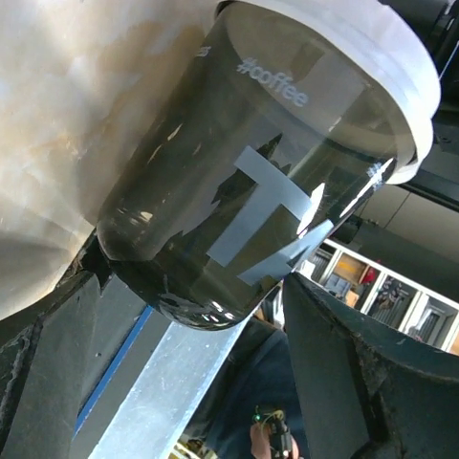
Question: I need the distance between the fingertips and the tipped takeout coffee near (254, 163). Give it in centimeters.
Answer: around 5.7 cm

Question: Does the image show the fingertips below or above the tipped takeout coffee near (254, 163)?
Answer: below

